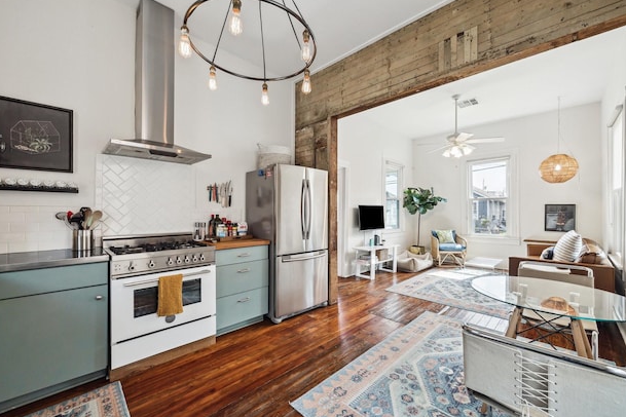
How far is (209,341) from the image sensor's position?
8.61ft

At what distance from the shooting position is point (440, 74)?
8.35ft

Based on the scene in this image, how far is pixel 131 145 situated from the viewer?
238 cm

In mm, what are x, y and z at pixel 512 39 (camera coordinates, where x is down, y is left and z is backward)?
(-1332, -1572, -2160)

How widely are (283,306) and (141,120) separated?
242cm

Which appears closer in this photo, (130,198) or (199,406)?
(199,406)

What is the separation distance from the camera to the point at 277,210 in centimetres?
314

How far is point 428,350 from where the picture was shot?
247 cm

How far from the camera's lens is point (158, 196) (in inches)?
115

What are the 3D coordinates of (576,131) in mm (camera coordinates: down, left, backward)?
(-1467, -5045, -5206)

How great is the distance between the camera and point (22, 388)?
1798mm

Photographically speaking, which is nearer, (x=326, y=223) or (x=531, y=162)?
(x=326, y=223)

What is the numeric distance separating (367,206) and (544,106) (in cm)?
386

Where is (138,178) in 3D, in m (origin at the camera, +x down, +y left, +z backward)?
(-0.30, 1.74, -2.79)

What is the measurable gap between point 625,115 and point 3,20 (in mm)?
5857

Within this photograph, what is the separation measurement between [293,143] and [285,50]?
1.22m

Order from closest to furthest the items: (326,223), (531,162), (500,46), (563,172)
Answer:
1. (500,46)
2. (326,223)
3. (563,172)
4. (531,162)

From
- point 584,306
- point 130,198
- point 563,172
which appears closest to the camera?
point 584,306

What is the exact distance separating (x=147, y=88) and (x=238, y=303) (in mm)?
2350

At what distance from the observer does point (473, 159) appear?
644 centimetres

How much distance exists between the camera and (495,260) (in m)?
5.79

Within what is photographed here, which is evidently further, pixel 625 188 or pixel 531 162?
pixel 531 162

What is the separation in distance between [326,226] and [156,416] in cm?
248
